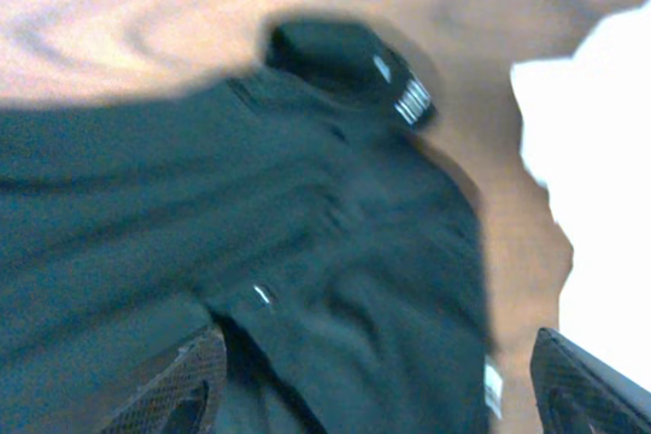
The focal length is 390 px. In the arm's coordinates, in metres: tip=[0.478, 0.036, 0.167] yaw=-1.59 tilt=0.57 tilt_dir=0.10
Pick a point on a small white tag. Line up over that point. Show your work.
Small white tag: at (494, 383)
Spot straight below the gripper: (396, 301)
Gap right in the image ≈ 0.066 m
Gap up in the image ≈ -0.054 m
Image right, in the arm's axes = (cos(yaw), sin(yaw)) = (cos(-1.59), sin(-1.59)) = (-0.019, -1.000)
Image up, in the arm's axes = (-sin(yaw), cos(yaw)) = (1.000, -0.019)
Move = gap right · image right + gap up · image up = 0.066 · (-0.019, -1.000) + (-0.054) · (1.000, -0.019) = (-0.055, -0.065) m
Target = tip + move = (0.478, 0.036) + (-0.055, -0.065) = (0.423, -0.029) m
Length of the move = √((-0.055)² + (-0.065)²) = 0.085 m
Lined up before the move (within 0.02 m)? 0.085 ≥ 0.02, so no
